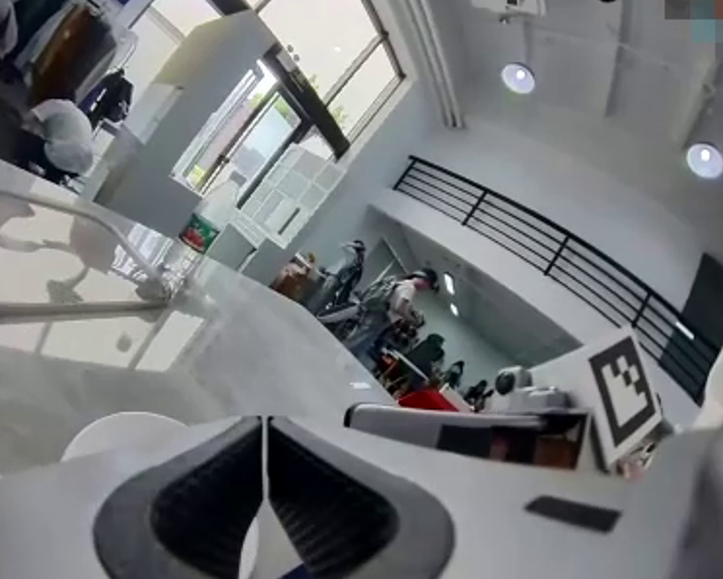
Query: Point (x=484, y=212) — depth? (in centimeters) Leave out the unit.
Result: 485.6
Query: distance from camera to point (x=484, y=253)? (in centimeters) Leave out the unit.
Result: 442.9
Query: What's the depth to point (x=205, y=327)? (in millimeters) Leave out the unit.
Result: 407
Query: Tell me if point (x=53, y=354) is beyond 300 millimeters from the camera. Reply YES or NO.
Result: NO
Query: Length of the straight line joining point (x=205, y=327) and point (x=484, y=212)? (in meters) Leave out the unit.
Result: 5.162
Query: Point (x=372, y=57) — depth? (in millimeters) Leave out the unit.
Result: 3987
